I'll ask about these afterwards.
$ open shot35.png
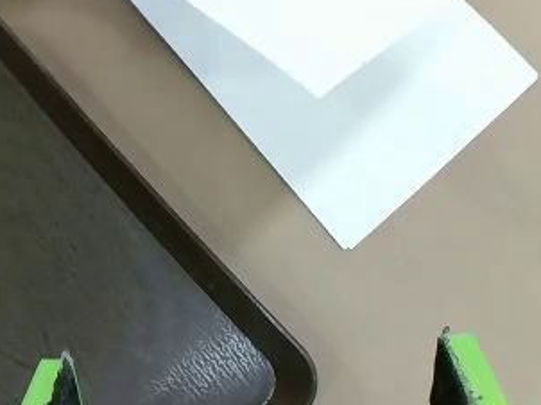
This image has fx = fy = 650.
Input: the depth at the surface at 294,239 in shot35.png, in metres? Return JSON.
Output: {"value_m": 0.433}
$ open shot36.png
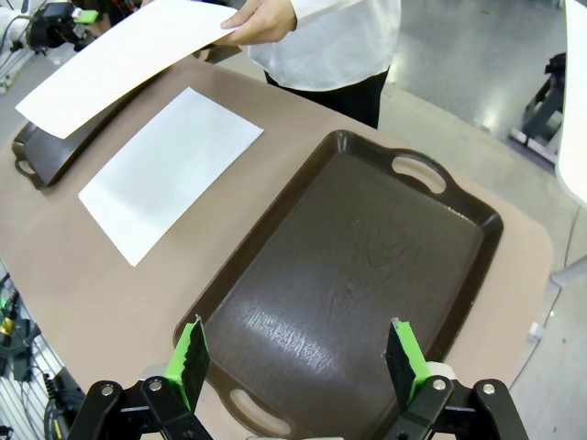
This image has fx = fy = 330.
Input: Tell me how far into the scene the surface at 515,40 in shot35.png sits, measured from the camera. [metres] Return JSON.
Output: {"value_m": 0.487}
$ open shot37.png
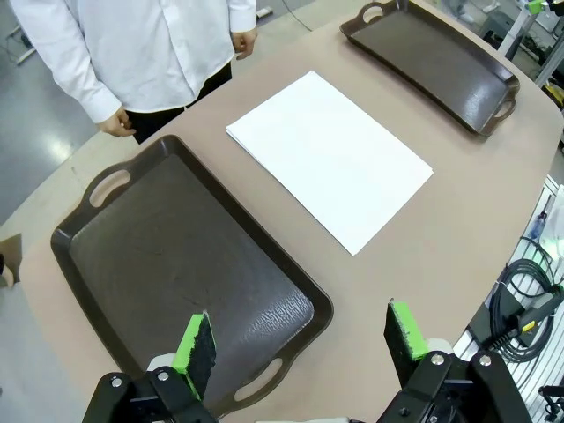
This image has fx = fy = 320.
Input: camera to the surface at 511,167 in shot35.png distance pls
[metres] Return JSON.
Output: {"value_m": 0.458}
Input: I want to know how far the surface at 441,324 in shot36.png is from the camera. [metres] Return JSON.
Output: {"value_m": 0.375}
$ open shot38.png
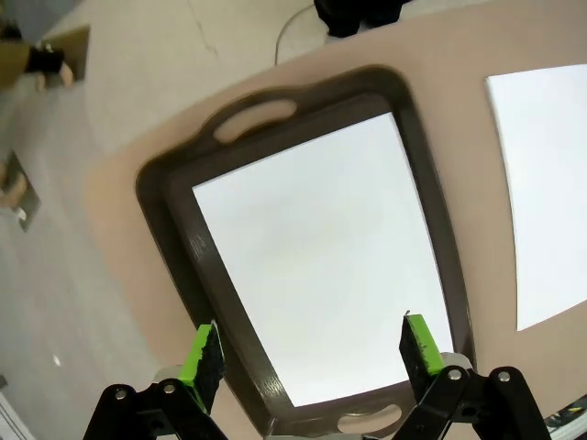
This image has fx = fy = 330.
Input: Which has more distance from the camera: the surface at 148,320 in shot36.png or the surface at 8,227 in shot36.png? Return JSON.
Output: {"value": "surface at 8,227 in shot36.png"}
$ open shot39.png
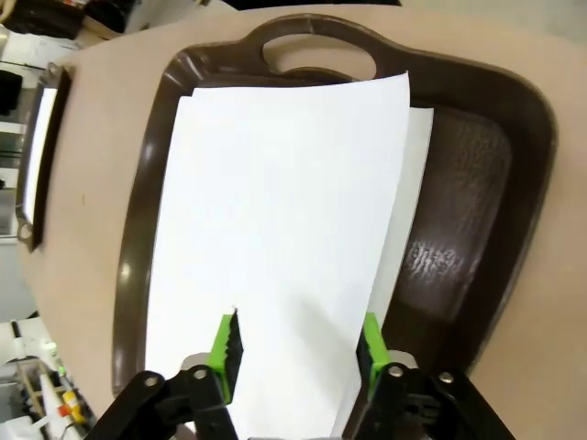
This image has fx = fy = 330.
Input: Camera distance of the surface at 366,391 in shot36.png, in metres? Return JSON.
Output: {"value_m": 0.353}
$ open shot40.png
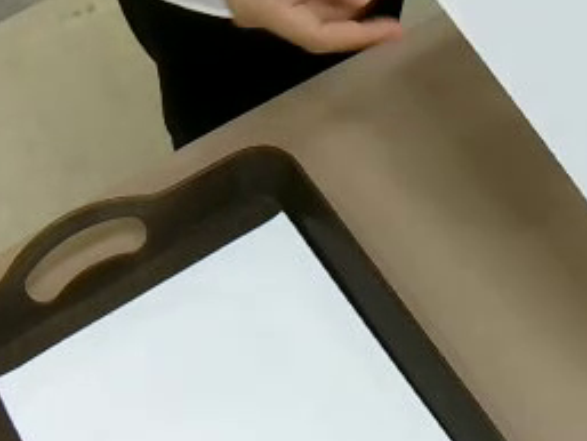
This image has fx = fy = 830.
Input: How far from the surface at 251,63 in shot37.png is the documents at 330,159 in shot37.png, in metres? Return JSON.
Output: {"value_m": 1.604}
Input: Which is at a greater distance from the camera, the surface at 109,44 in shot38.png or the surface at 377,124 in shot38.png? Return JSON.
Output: {"value": "surface at 109,44 in shot38.png"}
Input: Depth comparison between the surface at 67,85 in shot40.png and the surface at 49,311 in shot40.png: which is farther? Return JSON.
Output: {"value": "surface at 67,85 in shot40.png"}
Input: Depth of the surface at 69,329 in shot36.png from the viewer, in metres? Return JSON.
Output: {"value_m": 0.420}
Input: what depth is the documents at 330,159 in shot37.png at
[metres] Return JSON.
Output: {"value_m": 0.510}
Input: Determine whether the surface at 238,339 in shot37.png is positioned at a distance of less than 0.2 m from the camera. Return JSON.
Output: {"value": false}
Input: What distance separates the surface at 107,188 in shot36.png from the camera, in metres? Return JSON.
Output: {"value_m": 0.517}
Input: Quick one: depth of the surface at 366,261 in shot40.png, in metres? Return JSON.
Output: {"value_m": 0.489}
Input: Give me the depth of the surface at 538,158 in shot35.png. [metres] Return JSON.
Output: {"value_m": 0.461}
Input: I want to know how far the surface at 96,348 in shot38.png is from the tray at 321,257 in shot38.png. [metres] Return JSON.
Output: {"value_m": 1.816}
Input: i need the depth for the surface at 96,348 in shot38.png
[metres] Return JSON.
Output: {"value_m": 1.566}
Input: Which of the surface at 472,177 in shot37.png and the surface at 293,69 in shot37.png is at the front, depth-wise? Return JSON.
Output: {"value": "surface at 472,177 in shot37.png"}
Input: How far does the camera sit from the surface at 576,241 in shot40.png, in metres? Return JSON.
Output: {"value_m": 0.521}
